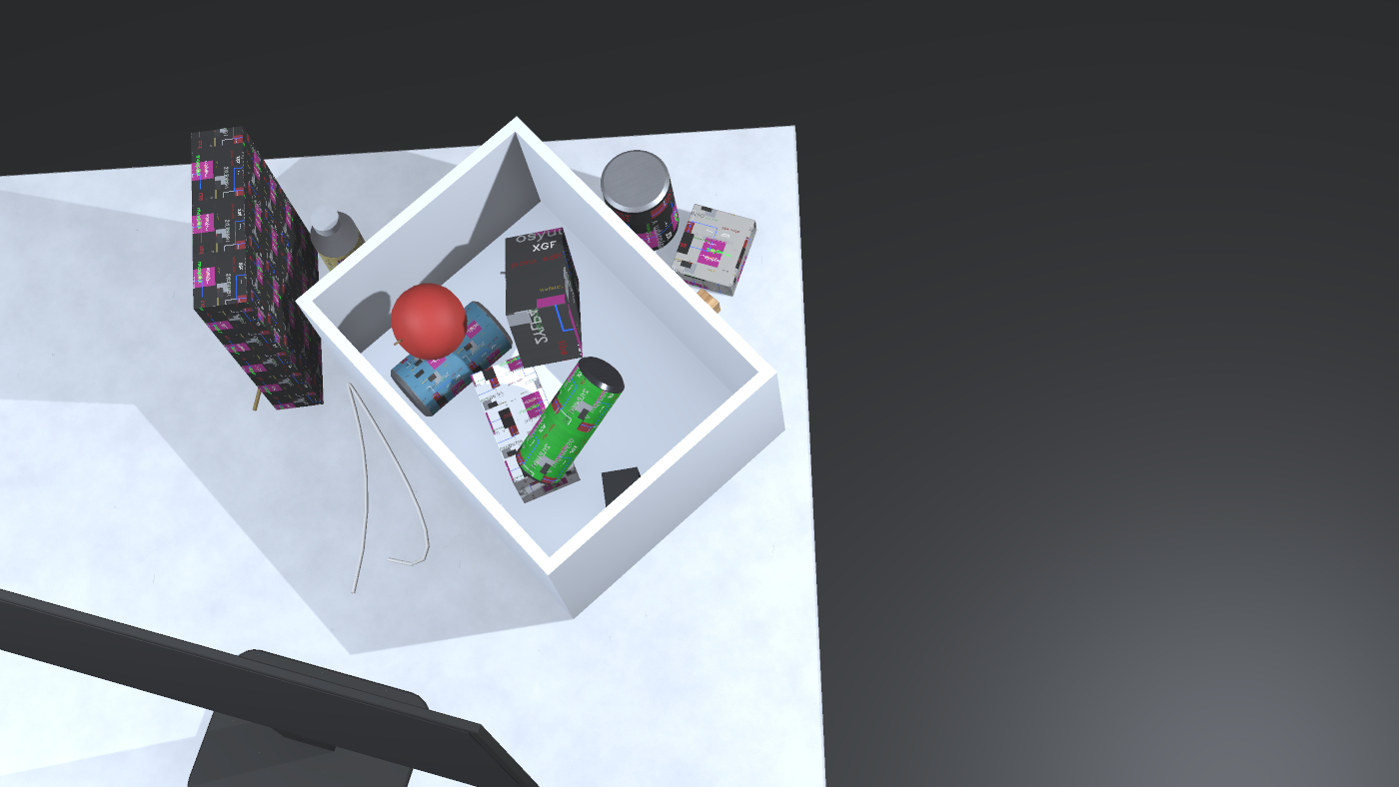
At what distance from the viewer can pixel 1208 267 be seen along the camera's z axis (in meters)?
2.890

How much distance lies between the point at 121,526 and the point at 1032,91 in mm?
1490

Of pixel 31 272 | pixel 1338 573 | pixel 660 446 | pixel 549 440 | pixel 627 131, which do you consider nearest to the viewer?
pixel 549 440

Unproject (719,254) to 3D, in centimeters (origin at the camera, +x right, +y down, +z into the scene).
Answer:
(2.2, -15.1, 223.0)

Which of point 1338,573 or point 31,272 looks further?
point 1338,573

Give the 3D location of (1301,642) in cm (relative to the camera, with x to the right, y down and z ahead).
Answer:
(79.0, 32.7, 269.4)

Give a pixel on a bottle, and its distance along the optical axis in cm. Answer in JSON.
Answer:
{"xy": [334, 235], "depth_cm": 219.7}

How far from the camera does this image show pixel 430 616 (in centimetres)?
214.3

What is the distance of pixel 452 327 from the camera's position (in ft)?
6.941

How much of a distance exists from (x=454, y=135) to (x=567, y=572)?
122.8cm

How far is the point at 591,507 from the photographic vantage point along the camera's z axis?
7.108 feet

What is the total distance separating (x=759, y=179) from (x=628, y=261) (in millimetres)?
221

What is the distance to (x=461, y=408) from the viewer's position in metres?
2.219

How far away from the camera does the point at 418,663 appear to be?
6.978 feet

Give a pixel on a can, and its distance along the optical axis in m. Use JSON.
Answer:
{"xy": [456, 367], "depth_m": 2.174}

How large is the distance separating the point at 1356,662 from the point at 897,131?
0.985 m

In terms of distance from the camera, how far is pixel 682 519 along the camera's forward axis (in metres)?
2.149

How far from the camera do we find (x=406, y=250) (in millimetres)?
2159

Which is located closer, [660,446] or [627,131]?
[660,446]
